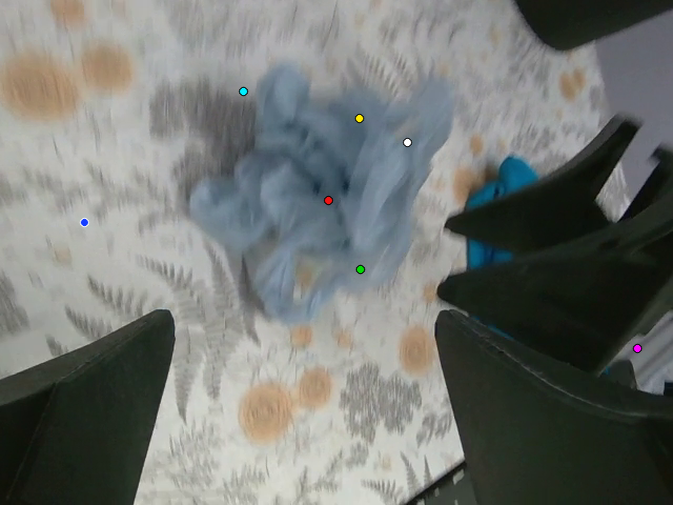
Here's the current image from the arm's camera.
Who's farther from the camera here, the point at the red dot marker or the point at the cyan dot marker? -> the point at the cyan dot marker
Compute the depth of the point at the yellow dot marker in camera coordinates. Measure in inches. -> 9.3 inches
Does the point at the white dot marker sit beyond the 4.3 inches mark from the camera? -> yes
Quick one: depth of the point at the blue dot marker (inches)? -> 9.7 inches
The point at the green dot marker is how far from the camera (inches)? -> 10.1 inches
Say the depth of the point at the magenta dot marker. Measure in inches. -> 25.0 inches
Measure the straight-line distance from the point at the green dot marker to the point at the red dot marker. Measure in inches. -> 1.7 inches
